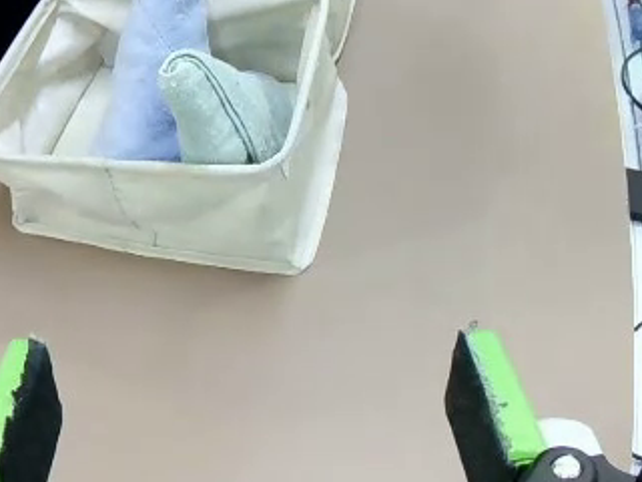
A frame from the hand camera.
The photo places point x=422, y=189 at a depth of 634 millimetres.
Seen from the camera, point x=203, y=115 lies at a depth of 486 millimetres.
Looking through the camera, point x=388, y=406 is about 533 millimetres away.
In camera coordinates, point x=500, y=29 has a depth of 734 millimetres.
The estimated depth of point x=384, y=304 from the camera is 578 millimetres.
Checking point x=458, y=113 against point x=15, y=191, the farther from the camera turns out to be point x=458, y=113.
